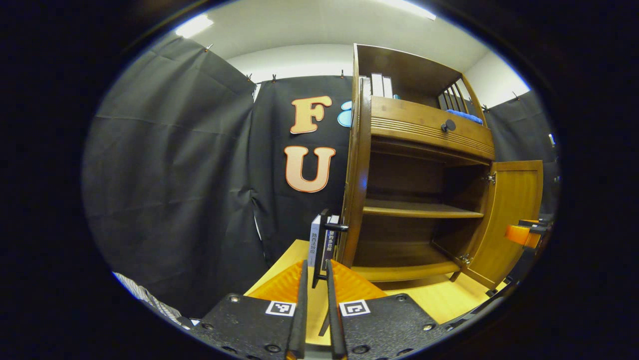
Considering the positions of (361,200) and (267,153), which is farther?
(267,153)

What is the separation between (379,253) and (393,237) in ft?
0.48

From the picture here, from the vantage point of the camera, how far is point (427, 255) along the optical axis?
1.927 feet

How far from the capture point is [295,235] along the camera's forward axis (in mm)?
1053

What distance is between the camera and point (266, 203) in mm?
1055

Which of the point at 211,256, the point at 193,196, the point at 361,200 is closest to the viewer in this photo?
the point at 361,200

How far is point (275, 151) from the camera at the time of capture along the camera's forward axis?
1034 millimetres

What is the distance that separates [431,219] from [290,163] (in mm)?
942

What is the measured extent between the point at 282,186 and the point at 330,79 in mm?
954

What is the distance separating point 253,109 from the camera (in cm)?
101.9

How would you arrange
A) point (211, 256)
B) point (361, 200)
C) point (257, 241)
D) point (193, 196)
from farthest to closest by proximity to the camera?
point (257, 241)
point (211, 256)
point (193, 196)
point (361, 200)

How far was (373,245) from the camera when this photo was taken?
2.499 ft

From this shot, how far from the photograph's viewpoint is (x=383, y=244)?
2.495 ft

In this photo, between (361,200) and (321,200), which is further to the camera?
(321,200)

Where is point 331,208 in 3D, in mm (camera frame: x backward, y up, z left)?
(-974, -183, -79)

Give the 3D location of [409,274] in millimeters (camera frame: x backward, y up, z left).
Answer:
(-453, -405, -354)

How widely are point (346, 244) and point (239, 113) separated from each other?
1.07 metres

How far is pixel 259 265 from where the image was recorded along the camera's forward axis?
987 mm

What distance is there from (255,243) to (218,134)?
33.01 inches

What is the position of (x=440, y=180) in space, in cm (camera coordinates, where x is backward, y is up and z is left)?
(-67.7, 1.5, -65.1)

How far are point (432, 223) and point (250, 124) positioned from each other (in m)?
1.37

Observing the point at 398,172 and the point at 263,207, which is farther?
the point at 263,207

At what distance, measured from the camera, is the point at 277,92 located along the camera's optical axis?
102.3 cm
